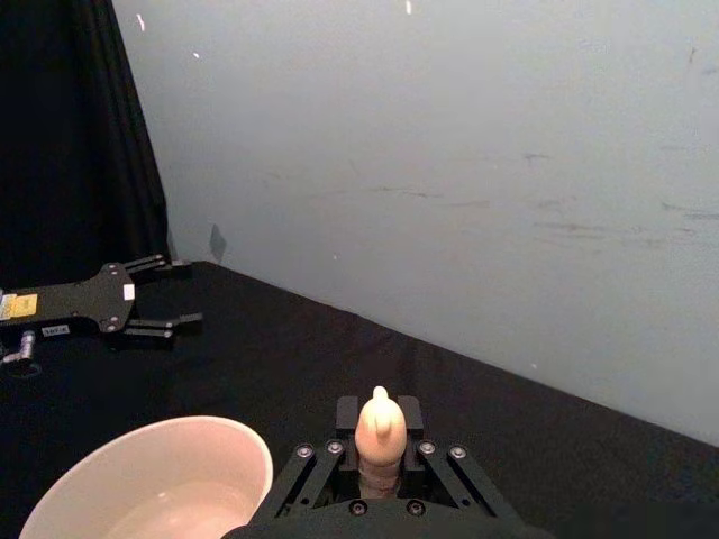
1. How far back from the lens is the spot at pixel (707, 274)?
322 mm
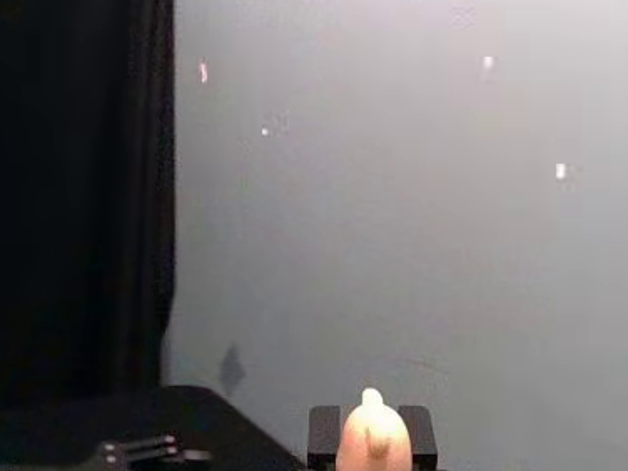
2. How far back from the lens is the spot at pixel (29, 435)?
794 mm
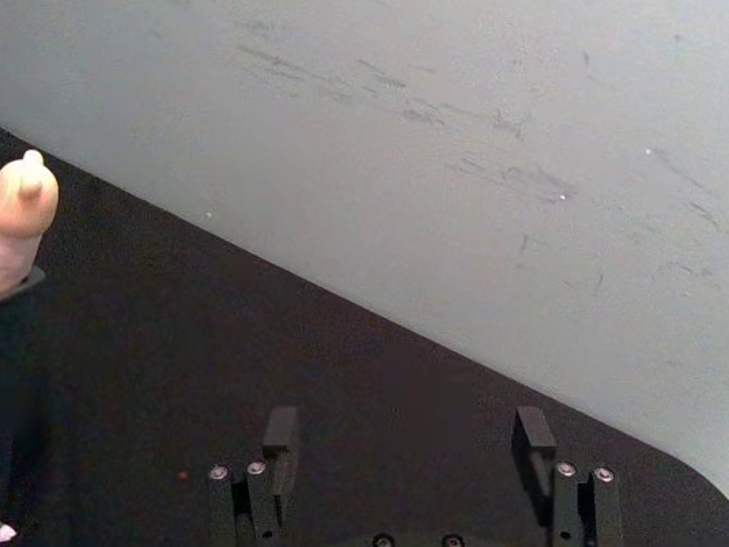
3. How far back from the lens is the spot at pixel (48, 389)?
291 mm
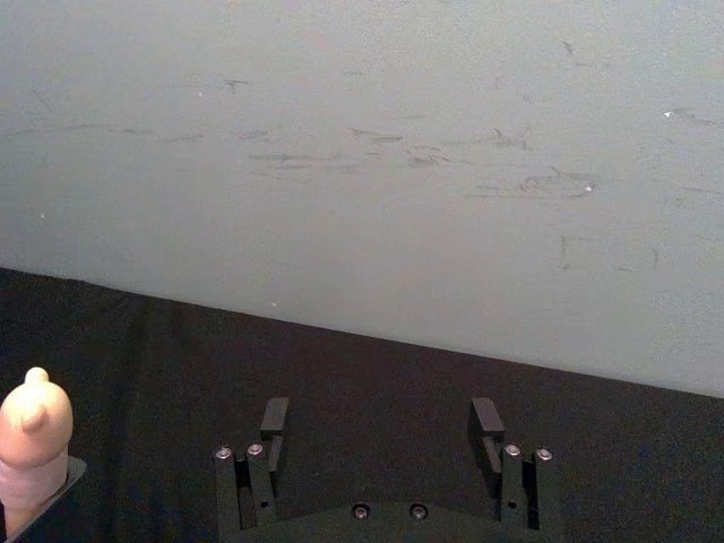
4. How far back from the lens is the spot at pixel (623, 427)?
314 mm
